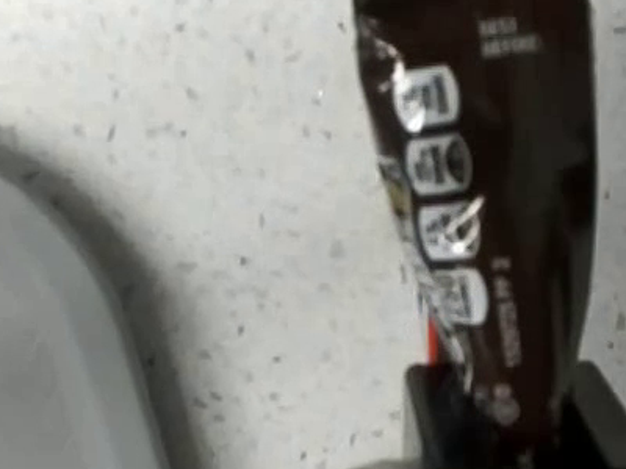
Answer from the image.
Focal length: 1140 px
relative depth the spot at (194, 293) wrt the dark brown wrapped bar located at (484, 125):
0.10 m.
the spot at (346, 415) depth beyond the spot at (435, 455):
0.10 m.
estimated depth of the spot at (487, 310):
0.14 m.
